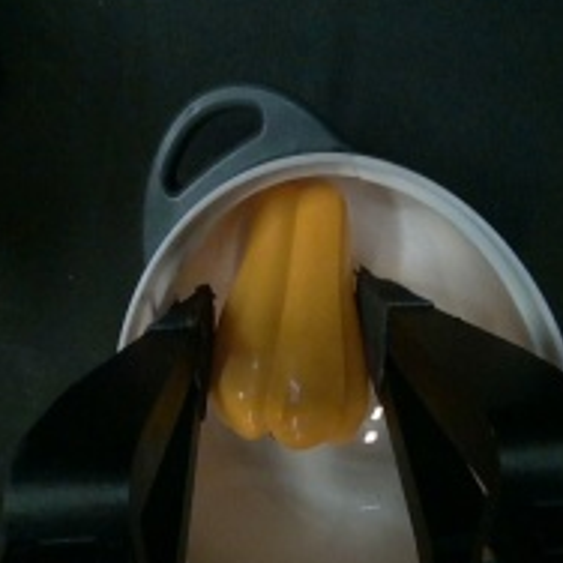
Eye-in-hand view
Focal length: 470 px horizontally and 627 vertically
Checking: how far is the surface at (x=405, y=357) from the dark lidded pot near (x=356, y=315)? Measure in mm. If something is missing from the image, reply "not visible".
not visible

